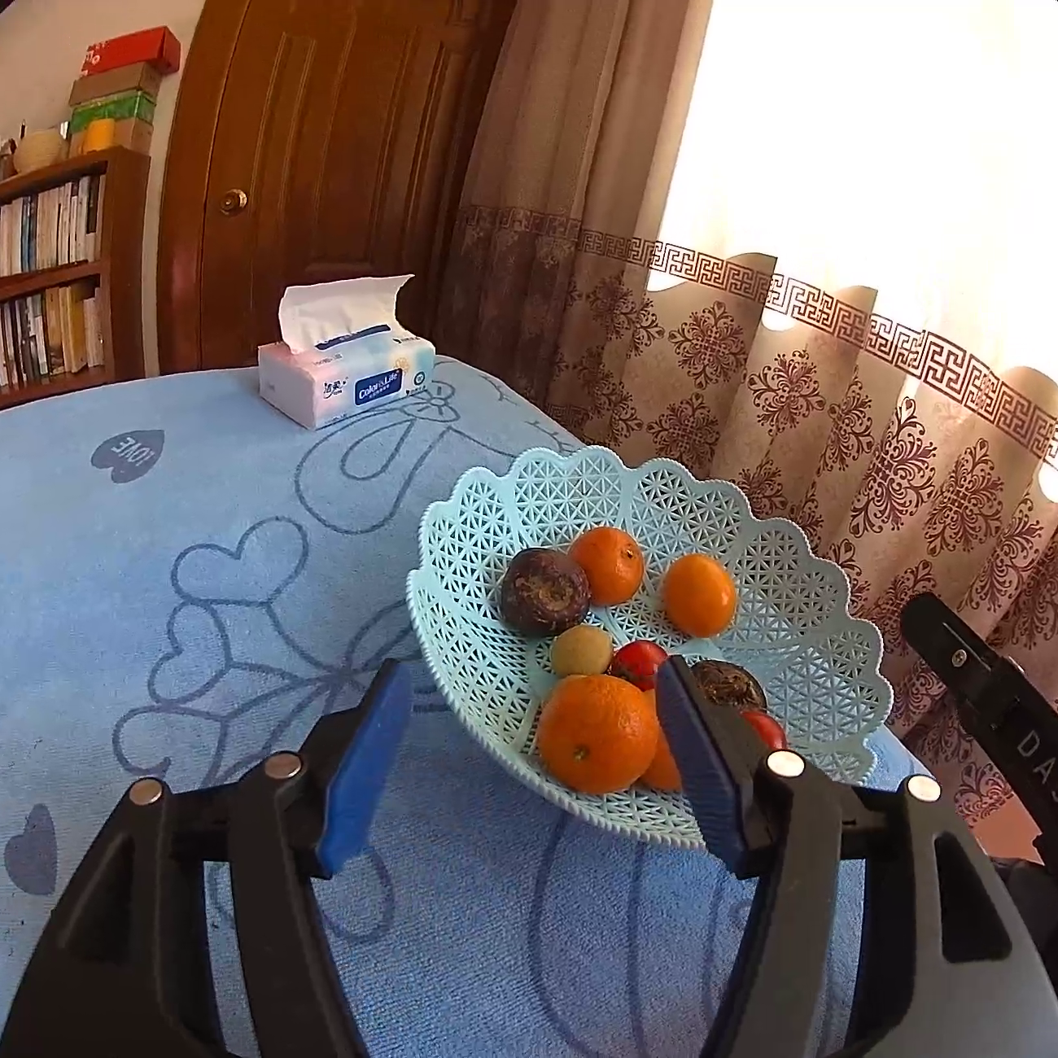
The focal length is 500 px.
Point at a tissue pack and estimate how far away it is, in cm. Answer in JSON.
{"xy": [343, 383], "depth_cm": 34.1}
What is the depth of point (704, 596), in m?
0.235
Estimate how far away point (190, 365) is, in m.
1.051
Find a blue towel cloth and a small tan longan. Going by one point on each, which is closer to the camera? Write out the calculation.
Blue towel cloth: at (132, 611), depth ≈ 17.8 cm
Small tan longan: at (579, 652), depth ≈ 20.1 cm
Comparison: 17.8 < 20.1
Closer: blue towel cloth
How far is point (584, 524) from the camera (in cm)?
27.7
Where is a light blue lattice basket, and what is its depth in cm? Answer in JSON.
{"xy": [799, 619], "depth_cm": 23.6}
